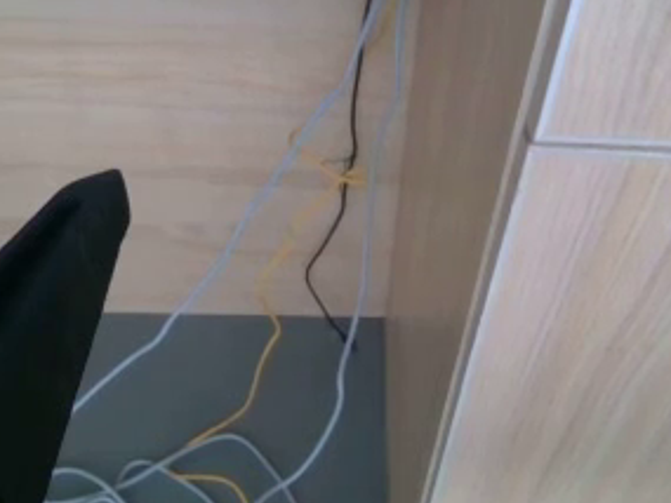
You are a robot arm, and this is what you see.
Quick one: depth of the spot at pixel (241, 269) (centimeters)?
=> Roughly 125.8 cm.
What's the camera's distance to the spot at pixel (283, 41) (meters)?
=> Roughly 0.939 m.
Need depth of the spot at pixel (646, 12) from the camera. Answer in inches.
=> Roughly 12.2 in.
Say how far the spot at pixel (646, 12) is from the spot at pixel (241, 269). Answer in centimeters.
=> Roughly 99.4 cm.
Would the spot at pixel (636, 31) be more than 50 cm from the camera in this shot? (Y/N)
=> N.
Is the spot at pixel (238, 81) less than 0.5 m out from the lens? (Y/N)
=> N.
